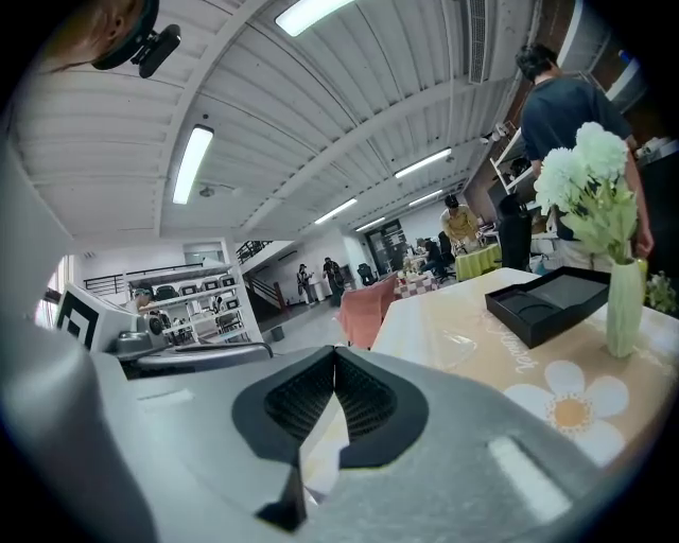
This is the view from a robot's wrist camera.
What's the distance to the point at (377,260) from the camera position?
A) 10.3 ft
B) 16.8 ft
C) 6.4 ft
B)
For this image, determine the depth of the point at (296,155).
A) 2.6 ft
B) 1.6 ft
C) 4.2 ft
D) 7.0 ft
D)
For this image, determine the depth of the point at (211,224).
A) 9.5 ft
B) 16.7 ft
A)
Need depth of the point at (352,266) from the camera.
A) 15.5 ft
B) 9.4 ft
A)
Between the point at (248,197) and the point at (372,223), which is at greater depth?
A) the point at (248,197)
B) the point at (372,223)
B)
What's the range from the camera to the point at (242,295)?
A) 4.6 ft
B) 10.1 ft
B)
